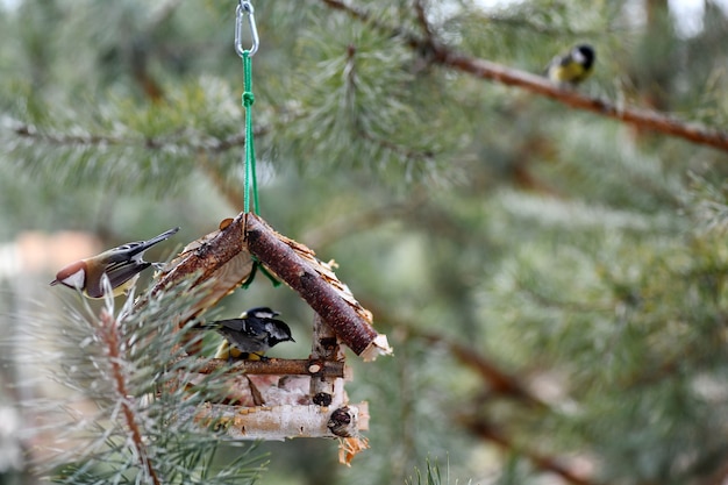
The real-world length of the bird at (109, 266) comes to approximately 12 cm.
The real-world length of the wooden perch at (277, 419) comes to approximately 16 cm.
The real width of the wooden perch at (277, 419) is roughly 3 cm.
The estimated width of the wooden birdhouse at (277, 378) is 23 cm.
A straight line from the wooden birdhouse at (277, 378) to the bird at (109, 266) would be 19 cm long.
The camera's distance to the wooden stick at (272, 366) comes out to 106 cm.
